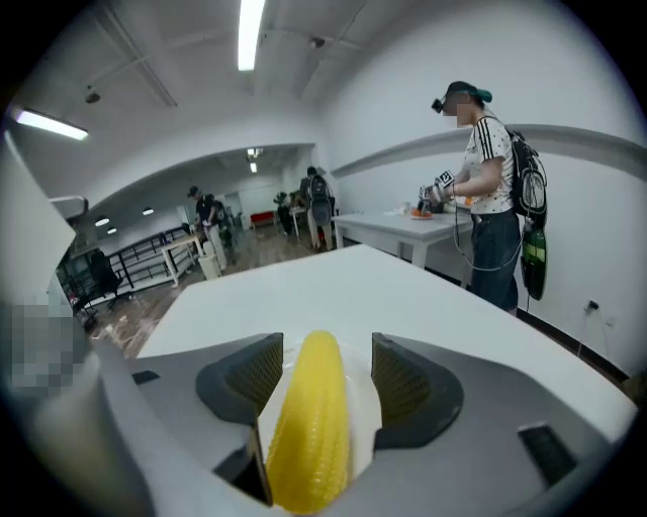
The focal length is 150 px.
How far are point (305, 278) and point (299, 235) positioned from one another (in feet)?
13.294

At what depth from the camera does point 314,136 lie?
8.845 feet

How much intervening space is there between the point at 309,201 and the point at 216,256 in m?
1.899

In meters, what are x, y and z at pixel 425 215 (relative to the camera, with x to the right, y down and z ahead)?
(0.705, -0.295, 0.938)

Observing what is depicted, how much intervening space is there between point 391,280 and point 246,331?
0.318 metres

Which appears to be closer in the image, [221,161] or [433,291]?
[433,291]

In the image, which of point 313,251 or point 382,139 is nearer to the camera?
point 382,139

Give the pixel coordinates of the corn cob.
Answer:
[312, 424]

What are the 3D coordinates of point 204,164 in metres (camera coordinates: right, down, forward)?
(-4.438, -3.480, 4.286)

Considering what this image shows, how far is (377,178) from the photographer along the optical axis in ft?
6.547

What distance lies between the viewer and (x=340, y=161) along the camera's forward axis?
2.552 metres

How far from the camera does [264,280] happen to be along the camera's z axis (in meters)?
0.393

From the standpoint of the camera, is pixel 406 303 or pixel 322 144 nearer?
pixel 406 303

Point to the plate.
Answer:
(366, 402)

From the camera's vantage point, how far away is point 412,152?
4.466ft

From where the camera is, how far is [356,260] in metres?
0.454

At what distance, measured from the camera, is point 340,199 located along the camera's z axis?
3.136m

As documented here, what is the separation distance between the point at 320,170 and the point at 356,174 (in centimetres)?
95.0

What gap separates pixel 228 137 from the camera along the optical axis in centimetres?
210.8
